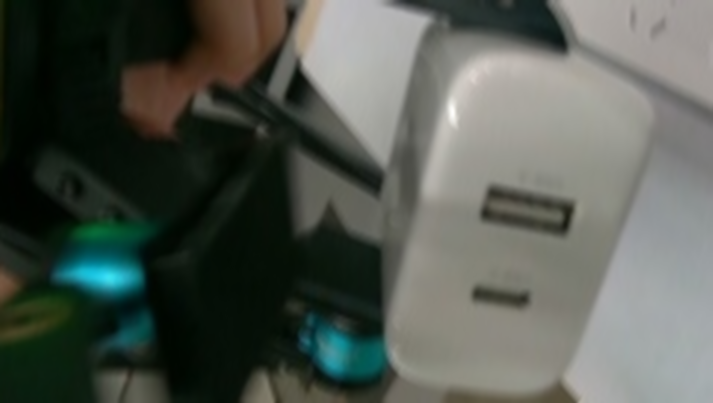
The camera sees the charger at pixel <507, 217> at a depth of 7 centimetres.
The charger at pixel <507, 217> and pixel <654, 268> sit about 20 centimetres from each other.
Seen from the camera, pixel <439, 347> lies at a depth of 7 centimetres.
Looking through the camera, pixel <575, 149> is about 6 centimetres away.
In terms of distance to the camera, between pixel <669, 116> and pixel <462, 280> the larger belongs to pixel <669, 116>.
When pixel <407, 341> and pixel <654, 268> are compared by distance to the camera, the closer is pixel <407, 341>.
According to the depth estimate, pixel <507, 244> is 7 centimetres from the camera.
